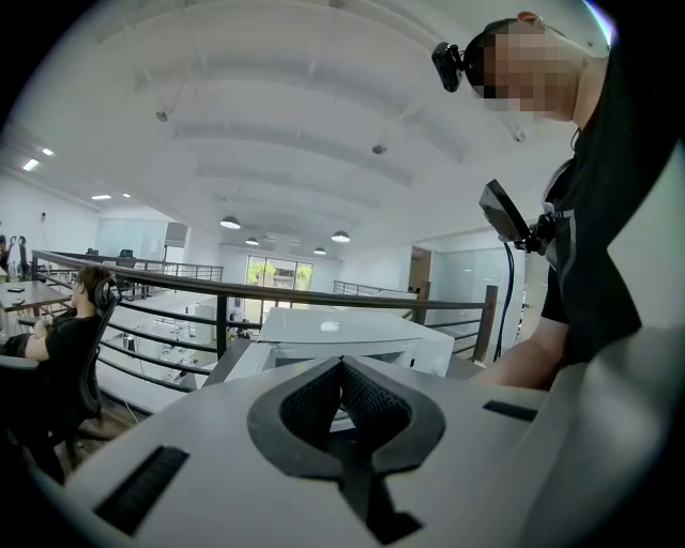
Estimate the real-world distance between the spot at (407, 138) and the spot at (219, 198). Report lengths in feet.

17.9 ft

Distance of the spot at (286, 232) relative to the spot at (298, 272) (feet)?

5.4 ft

How far back from the lens is the spot at (369, 301) (feet)?

4.2 ft

is the spot at (219, 198) more distant from the lens than the spot at (407, 138)
(Y/N)

Y

What's the depth to the spot at (286, 232) (feet)?

20.0 ft

please estimate depth for the spot at (456, 213)
Report lengths in feet.

8.5 ft

what is distance of the spot at (298, 272) to the camera
Report lengths in feet.

21.0 ft

I'm wondering how far the spot at (456, 213) is from the spot at (313, 234). Report lengths in feet.

16.9 ft

